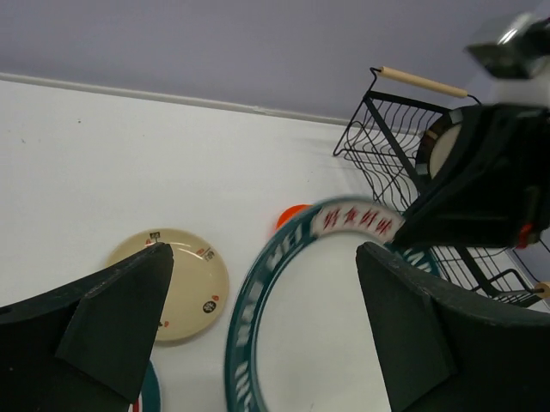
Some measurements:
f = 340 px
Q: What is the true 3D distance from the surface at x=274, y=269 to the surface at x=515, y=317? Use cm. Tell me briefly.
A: Just about 14.3 cm.
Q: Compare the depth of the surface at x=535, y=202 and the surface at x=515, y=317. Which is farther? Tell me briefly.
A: That would be the surface at x=535, y=202.
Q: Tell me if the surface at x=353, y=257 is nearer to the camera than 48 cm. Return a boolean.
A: true
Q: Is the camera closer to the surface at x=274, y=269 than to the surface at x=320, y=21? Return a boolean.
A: true
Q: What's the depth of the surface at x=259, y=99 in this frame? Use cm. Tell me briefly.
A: That's 74.9 cm.
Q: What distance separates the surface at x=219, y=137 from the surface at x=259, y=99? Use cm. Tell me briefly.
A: About 17.5 cm, straight-line.
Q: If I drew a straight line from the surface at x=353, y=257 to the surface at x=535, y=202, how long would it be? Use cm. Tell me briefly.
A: Best guess: 13.0 cm.
